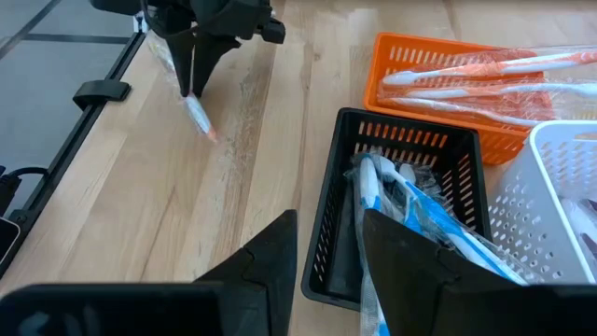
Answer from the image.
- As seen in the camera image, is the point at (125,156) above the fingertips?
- Yes.
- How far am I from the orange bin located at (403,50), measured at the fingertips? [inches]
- The orange bin located at (403,50) is 10.4 inches away.
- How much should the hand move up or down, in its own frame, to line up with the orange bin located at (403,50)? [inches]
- The up/down offset of the orange bin located at (403,50) from the tool axis, in the end effector's frame, is 2.4 inches up.
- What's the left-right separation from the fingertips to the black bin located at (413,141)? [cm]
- Roughly 8.7 centimeters to the right.
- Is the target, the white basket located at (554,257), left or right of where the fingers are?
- For the white basket located at (554,257), it's right.
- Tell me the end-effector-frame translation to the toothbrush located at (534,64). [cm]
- The hand-frame displacement from the fingertips to the toothbrush located at (534,64) is 19.6 centimeters to the right, 4.9 centimeters up and 18.4 centimeters forward.
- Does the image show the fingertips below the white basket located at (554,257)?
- No.
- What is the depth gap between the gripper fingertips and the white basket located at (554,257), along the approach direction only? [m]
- Approx. 0.043 meters.
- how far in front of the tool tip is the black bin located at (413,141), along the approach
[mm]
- About 155 millimeters, forward only.
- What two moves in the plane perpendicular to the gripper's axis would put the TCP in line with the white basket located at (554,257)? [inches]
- Aligning the claw with the white basket located at (554,257) in the end effector's frame takes 5.2 inches to the right and 1.9 inches down.
